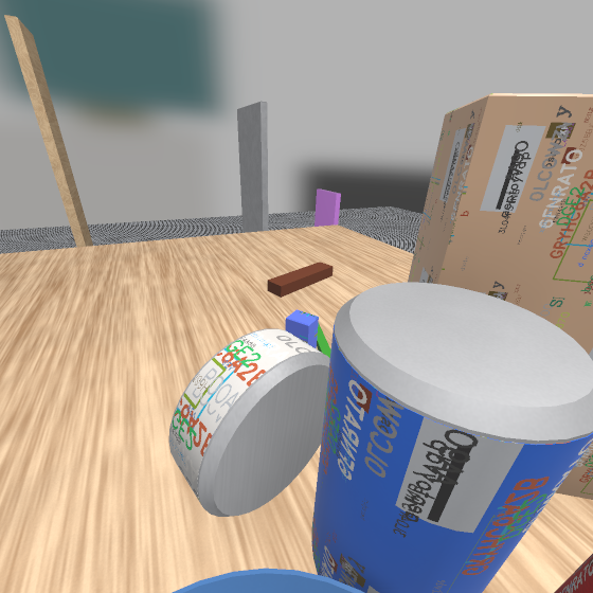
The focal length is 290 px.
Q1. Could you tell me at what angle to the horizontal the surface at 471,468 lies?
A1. 90 degrees

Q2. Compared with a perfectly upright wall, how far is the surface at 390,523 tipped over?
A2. 0 degrees

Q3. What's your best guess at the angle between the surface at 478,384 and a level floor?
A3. 0 degrees

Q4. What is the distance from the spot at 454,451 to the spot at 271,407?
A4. 8cm

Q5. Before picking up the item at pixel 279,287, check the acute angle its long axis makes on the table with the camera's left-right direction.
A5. 46 degrees

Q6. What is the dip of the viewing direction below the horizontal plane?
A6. 27 degrees

